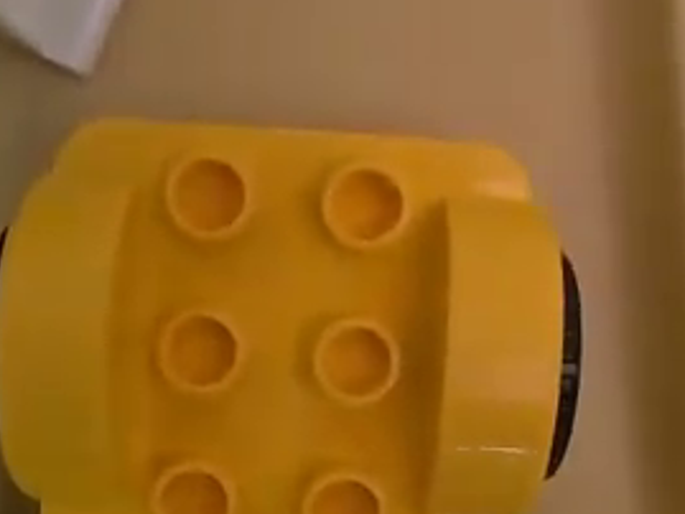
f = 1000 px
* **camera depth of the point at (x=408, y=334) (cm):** 10.5
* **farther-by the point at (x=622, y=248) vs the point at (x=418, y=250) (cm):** 2.2
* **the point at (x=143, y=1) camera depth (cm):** 12.8
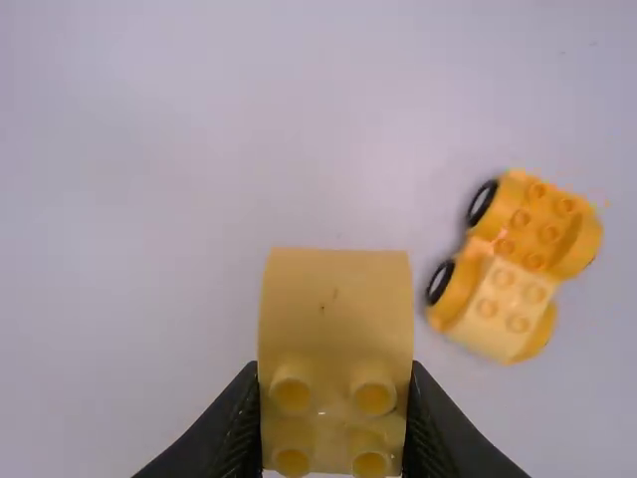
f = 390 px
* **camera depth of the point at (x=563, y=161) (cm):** 21.7
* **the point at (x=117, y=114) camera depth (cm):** 24.0
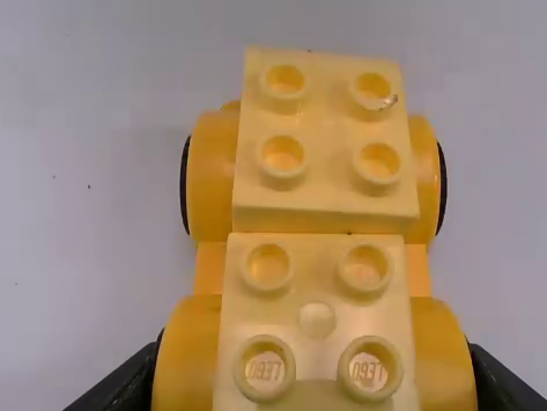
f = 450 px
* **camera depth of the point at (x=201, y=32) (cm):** 16.5
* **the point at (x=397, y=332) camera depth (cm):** 7.3
